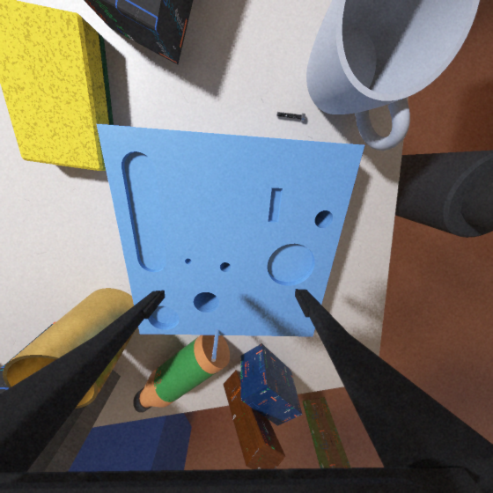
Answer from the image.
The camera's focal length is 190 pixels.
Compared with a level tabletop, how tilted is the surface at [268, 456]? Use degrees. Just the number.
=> 23
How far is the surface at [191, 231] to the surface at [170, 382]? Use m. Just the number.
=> 0.212
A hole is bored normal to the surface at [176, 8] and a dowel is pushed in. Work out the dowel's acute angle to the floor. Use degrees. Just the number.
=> 0
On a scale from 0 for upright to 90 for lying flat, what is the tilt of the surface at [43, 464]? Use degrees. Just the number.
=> 1
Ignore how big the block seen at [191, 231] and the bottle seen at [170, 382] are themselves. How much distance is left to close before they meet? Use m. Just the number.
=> 0.022
